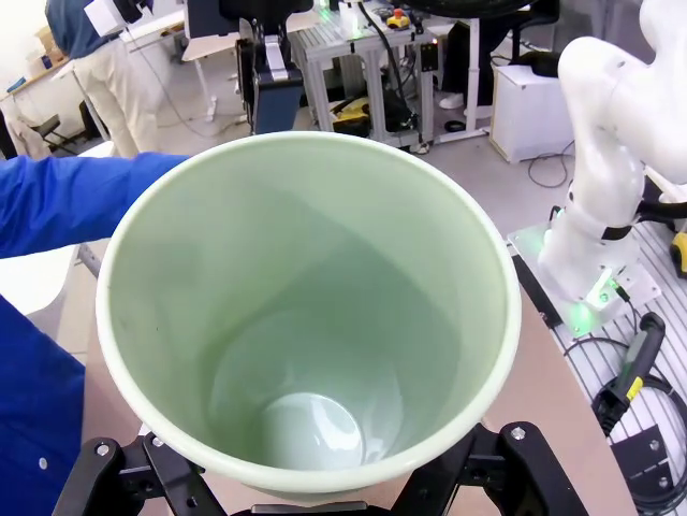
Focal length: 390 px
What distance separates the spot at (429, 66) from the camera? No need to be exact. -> 1.7 m
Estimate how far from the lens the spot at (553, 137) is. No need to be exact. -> 1.9 m
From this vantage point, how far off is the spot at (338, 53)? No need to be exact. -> 1.6 m
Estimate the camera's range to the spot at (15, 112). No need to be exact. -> 2.3 m
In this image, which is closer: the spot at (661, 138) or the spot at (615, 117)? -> the spot at (661, 138)
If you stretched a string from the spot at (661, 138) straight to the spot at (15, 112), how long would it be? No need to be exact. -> 3.8 m
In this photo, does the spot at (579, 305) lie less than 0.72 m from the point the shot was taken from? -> yep
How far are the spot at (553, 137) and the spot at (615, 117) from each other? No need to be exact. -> 1.9 m
